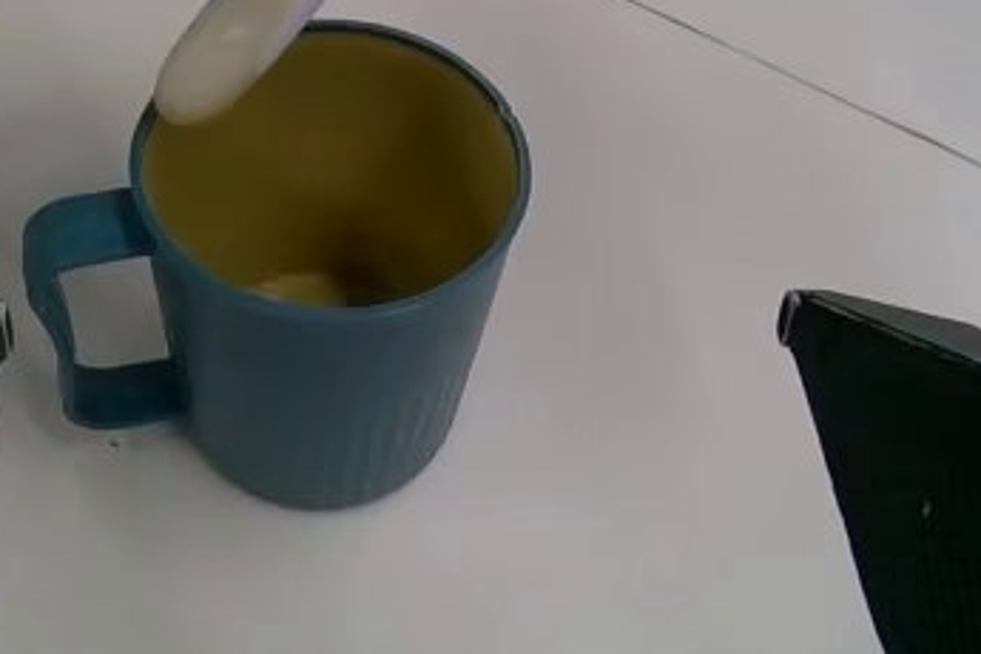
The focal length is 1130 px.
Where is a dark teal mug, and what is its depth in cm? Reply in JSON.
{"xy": [328, 226], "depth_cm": 27.8}
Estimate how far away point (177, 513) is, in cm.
26.8
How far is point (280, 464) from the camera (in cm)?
25.0
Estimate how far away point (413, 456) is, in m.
0.260
